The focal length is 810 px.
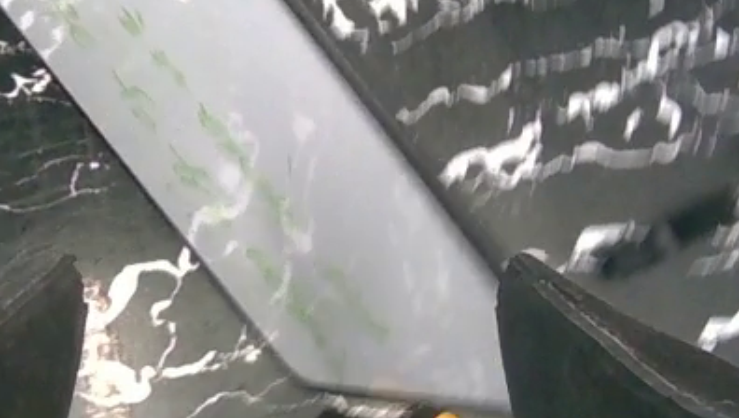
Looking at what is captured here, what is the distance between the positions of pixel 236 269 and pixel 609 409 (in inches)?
9.87

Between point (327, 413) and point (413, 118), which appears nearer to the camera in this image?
point (327, 413)

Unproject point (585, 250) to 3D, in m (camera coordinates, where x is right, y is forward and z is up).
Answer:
(0.106, 0.413, -0.020)

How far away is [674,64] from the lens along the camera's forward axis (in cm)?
43.4

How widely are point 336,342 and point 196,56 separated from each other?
125 millimetres

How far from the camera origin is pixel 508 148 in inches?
16.50

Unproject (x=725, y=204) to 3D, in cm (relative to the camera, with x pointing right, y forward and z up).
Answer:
(17.8, 42.3, 0.3)

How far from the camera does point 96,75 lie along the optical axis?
1.043ft

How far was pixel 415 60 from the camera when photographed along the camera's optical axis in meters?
0.423

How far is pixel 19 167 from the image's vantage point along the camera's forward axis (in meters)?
0.396

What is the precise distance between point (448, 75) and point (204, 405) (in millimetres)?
206

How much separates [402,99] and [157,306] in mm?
161

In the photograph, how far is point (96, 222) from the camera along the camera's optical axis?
39.5cm

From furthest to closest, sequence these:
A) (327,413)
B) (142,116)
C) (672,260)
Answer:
(672,260) → (327,413) → (142,116)

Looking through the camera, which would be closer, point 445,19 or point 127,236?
point 127,236

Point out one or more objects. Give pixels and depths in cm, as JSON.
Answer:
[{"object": "whiteboard", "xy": [215, 142], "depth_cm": 27.2}]

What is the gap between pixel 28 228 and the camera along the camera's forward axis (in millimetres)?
391

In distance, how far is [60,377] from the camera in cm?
12.9
